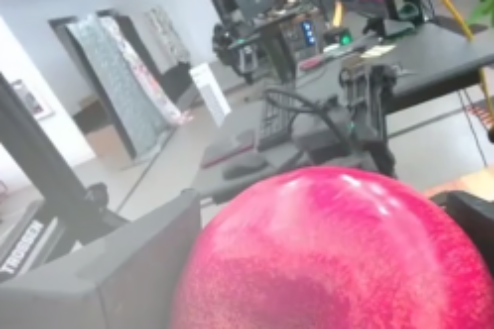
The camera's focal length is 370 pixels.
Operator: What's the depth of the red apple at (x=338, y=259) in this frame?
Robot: Its depth is about 7.1 cm.
